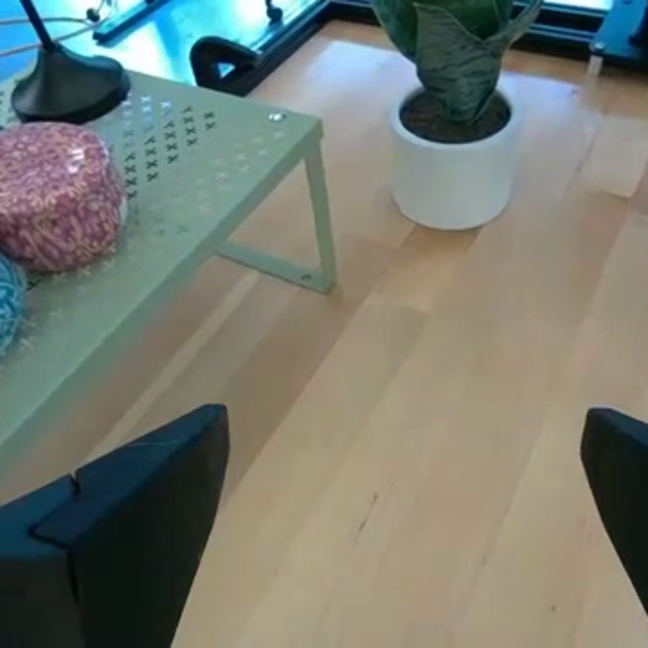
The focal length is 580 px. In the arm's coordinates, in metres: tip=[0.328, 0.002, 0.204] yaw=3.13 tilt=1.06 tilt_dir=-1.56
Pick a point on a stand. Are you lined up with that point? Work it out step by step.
Stand: at (186, 202)
Going straight down, the gripper lands: below the image
Error right in the image ≈ -0.092 m
Error up in the image ≈ 0.173 m
Image right, in the arm's axes = (cos(yaw), sin(yaw)) = (cos(3.13), sin(3.13)) = (-1.000, 0.012)
Image up, in the arm's axes = (-sin(yaw), cos(yaw)) = (-0.012, -1.000)
Move = error right · image right + error up · image up = -0.092 · (-1.000, 0.012) + 0.173 · (-0.012, -1.000) = (0.090, -0.174) m
New position = tip + move = (0.328, 0.002) + (0.090, -0.174) = (0.418, -0.172) m
Distance to move = √(0.090² + (-0.174)²) = 0.196 m
Lined up (within 0.02 m)? 0.196 ≥ 0.02, so no
